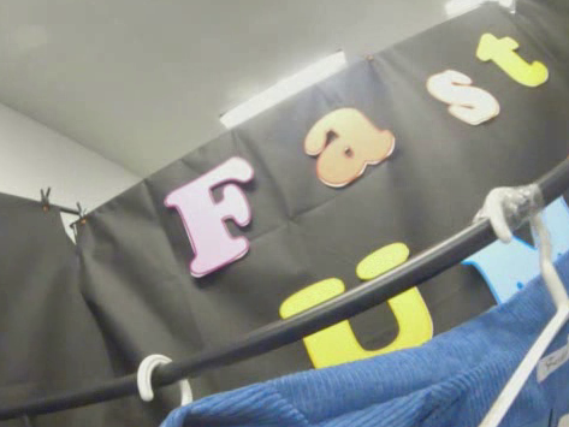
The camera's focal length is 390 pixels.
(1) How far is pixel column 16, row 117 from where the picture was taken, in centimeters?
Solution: 167cm.
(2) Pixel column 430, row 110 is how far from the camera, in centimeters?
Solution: 102cm.
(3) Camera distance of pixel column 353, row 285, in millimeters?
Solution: 890mm.
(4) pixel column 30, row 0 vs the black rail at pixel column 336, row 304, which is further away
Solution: Pixel column 30, row 0.
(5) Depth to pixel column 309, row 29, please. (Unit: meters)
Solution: 2.29m.
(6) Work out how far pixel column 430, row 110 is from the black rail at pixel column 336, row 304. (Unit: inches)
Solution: 38in.
